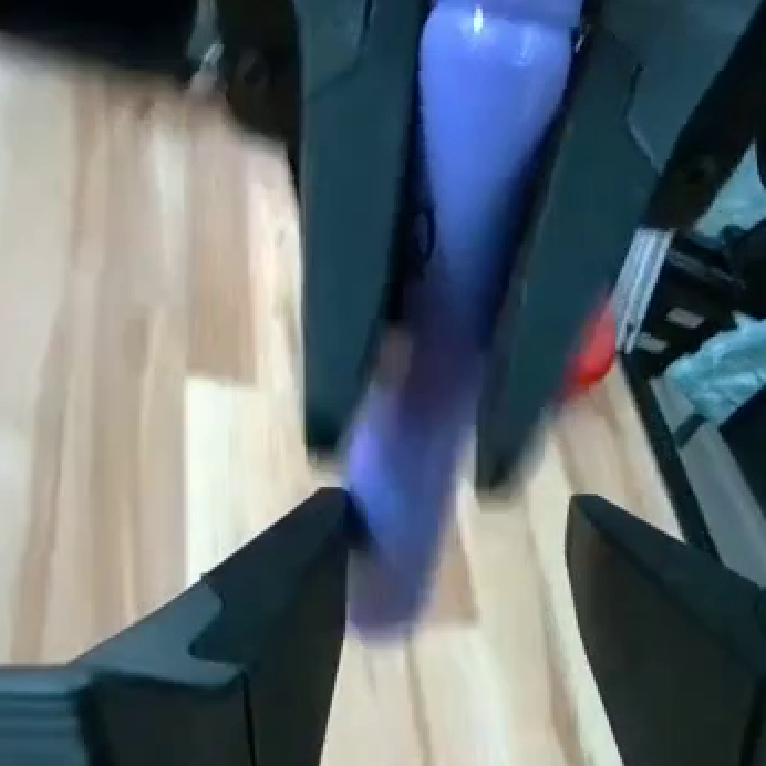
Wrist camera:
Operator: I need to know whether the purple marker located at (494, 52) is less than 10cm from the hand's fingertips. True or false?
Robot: true
